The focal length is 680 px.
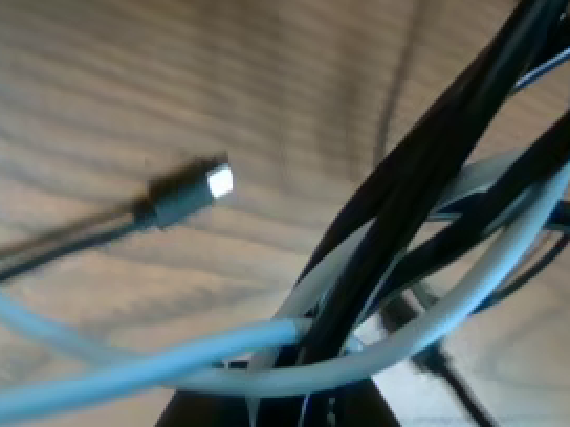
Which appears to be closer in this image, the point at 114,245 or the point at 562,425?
the point at 114,245

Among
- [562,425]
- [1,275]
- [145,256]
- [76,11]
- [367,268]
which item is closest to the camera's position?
[367,268]

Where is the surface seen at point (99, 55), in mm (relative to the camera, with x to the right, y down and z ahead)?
(-40, -35, 146)

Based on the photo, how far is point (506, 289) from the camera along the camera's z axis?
11.98 inches

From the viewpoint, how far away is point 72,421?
0.640ft

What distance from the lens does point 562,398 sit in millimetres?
414

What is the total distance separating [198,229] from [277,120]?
0.037 m

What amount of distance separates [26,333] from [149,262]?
0.035m

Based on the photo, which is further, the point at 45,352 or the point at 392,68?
the point at 392,68

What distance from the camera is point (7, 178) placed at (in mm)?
148

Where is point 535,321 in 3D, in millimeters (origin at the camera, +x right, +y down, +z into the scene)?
(123, 52, 340)

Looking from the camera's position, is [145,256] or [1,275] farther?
[145,256]

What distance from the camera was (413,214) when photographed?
0.079 m

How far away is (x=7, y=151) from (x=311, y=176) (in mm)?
88

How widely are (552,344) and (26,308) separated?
0.952 feet

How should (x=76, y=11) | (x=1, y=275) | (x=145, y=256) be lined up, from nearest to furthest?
(x=76, y=11) → (x=1, y=275) → (x=145, y=256)

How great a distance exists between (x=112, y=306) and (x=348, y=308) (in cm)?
11.7

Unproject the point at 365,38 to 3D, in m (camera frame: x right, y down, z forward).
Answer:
(0.022, -0.049, 0.186)

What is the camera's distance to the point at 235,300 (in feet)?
0.687

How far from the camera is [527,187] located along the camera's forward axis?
80 mm

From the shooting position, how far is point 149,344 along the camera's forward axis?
0.648 feet

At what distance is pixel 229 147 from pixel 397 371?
14.8 centimetres

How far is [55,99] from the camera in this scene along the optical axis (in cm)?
14.5
